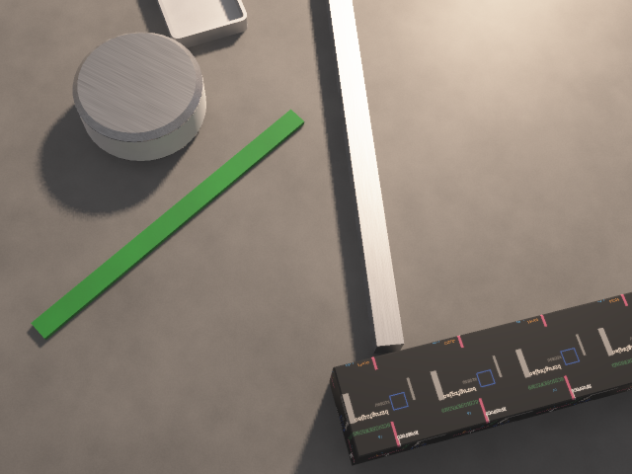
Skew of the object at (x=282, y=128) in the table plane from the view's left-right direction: 45 degrees
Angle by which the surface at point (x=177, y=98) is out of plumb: 90 degrees
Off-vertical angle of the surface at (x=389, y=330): 90 degrees
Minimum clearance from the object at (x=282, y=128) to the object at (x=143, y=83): 1 inch
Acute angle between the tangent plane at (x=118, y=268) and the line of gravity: 89 degrees
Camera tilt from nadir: 23 degrees
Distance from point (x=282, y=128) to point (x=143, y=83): 4 inches
